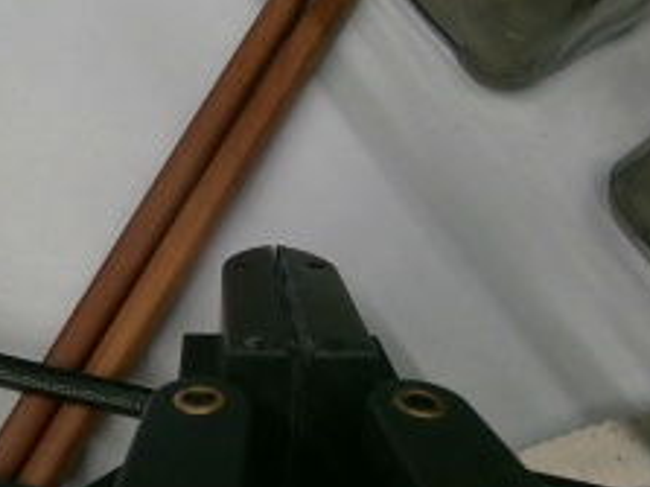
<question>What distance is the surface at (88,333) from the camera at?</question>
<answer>Maybe 10.7 centimeters.</answer>
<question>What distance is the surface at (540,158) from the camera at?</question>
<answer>Maybe 14.2 centimeters.</answer>
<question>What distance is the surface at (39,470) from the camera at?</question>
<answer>Maybe 8.9 centimeters.</answer>
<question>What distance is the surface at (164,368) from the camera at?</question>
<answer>Maybe 11.4 centimeters.</answer>
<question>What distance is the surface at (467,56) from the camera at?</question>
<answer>Maybe 14.4 centimeters.</answer>
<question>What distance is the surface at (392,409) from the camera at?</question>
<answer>Maybe 7.1 centimeters.</answer>
